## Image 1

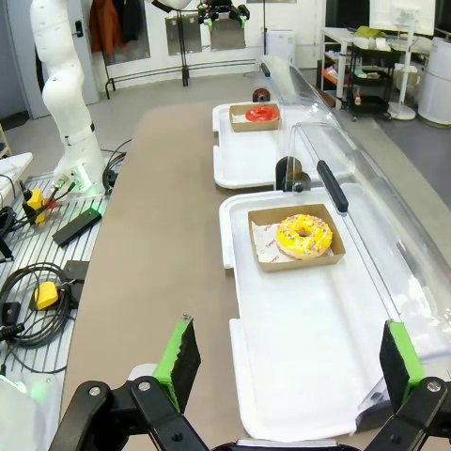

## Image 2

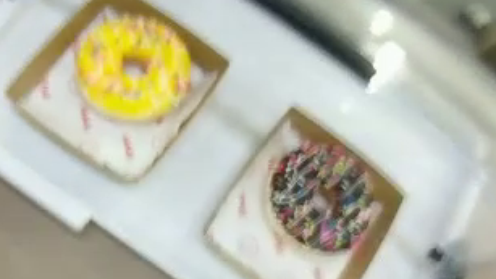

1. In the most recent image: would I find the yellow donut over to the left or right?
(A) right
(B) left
B
